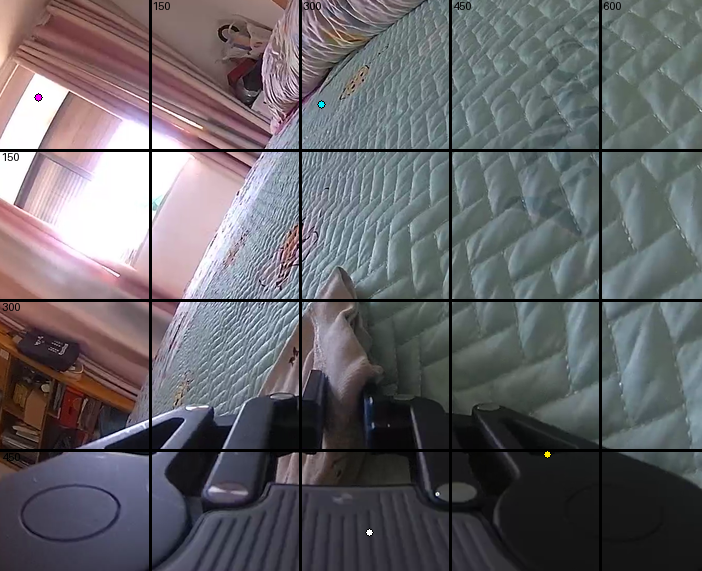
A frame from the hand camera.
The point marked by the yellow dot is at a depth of 7 centimeters.
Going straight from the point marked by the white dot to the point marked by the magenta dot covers 345 centimeters.
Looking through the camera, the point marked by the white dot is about 5 centimeters away.
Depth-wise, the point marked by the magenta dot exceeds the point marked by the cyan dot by 126 centimeters.
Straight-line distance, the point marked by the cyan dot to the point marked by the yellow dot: 80 centimeters.
